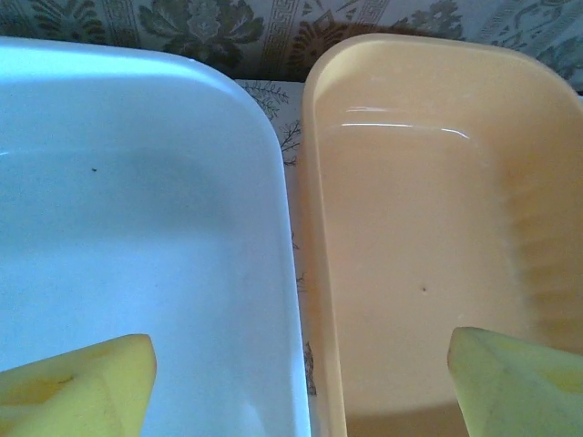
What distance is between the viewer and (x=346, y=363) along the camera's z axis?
18.7 cm

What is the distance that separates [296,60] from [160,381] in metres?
0.209

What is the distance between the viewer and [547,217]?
22.7 cm

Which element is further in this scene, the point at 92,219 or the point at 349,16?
the point at 349,16

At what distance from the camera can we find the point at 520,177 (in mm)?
232

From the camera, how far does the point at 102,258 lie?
6.92 inches

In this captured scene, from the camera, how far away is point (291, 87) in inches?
9.24

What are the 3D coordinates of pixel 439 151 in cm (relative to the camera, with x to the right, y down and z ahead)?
(9.9, -4.6, 24.1)

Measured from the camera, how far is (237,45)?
0.221 meters

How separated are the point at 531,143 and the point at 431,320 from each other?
0.418 ft

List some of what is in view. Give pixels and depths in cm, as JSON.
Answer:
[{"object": "orange-yellow tray", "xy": [428, 228], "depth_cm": 22.1}, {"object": "white tray", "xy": [137, 228], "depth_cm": 18.4}]

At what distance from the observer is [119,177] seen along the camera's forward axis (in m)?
0.190

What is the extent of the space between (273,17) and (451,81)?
0.111m

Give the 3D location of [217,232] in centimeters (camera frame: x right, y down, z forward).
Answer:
(-4.2, 0.7, 19.4)

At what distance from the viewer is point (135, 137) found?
0.634ft

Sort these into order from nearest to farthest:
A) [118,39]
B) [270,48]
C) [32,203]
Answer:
[32,203]
[118,39]
[270,48]

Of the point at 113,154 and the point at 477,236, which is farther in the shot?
the point at 477,236
